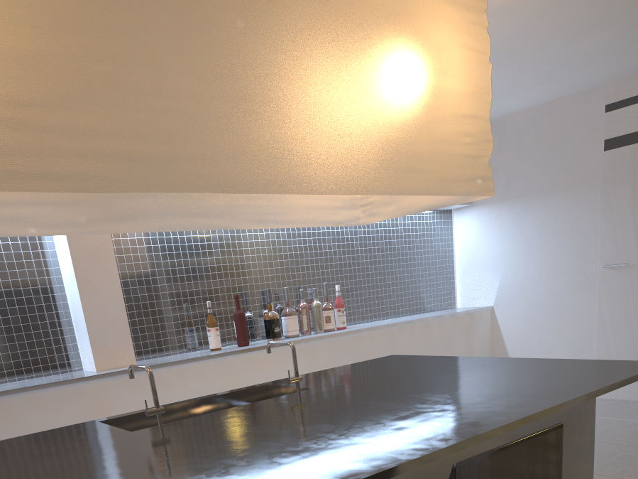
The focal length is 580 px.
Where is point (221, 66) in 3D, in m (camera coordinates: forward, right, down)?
(1.03, -0.14, -0.24)

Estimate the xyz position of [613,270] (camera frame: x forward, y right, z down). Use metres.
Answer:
(2.51, 1.21, 0.12)

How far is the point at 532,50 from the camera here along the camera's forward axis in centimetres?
216

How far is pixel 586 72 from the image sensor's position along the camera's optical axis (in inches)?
96.9

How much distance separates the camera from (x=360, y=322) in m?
2.69

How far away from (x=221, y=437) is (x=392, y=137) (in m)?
0.65

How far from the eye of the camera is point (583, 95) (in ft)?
8.78

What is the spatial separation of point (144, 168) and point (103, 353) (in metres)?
1.10

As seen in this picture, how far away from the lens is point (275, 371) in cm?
212

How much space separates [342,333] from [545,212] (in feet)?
3.60

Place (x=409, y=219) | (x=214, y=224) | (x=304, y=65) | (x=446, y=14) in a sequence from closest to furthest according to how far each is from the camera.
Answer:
(x=304, y=65)
(x=446, y=14)
(x=214, y=224)
(x=409, y=219)

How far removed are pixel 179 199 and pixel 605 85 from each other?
1.90 m

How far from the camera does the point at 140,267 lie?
2092 mm

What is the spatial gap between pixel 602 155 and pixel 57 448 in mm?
2353

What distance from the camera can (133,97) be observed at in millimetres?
929

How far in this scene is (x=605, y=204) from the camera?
2566mm

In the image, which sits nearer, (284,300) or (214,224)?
(214,224)

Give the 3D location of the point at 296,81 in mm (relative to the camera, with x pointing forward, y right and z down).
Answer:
(1115, -36, -236)

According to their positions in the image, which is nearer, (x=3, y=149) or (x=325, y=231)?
(x=3, y=149)

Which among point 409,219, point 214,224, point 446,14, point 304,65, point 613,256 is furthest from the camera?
point 409,219

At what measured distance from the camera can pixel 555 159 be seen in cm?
275

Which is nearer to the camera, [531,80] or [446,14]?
[446,14]

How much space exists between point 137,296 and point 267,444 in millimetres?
1316
